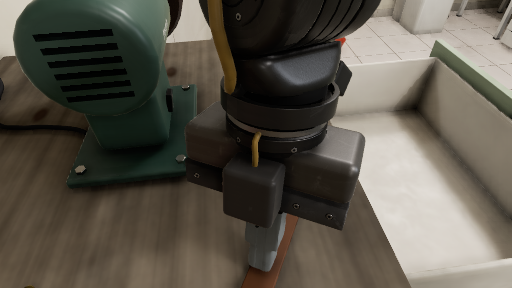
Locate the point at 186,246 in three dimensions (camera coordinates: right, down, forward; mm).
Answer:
(-65, 96, 286)

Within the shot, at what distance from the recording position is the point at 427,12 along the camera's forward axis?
2.48 meters

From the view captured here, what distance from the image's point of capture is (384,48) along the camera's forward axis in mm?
2439

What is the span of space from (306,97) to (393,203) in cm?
46.6

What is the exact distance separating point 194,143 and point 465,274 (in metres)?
0.33

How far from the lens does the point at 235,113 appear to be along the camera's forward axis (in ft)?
0.54

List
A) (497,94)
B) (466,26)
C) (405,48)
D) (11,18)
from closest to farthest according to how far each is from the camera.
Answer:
(497,94) → (11,18) → (405,48) → (466,26)

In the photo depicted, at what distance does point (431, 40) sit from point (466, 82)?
2.31m

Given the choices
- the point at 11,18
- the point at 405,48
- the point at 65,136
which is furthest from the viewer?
the point at 405,48

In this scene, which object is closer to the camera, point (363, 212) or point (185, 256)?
point (185, 256)

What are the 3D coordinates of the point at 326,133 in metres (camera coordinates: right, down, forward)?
(0.043, -0.006, 0.188)

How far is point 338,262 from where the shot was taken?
270 mm

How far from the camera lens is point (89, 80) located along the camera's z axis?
0.27 metres

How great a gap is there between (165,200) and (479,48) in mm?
2885

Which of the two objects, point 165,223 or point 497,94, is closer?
point 165,223

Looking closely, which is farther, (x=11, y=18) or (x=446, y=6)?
(x=446, y=6)

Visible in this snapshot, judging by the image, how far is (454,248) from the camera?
0.48 meters

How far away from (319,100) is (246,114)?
0.147 feet

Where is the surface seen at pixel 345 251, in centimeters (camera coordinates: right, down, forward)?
(8.1, 9.7, 27.8)

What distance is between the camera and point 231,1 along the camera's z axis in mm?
133

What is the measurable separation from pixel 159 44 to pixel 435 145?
1.986ft

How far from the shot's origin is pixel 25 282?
265 millimetres

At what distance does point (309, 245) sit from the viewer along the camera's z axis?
0.929ft
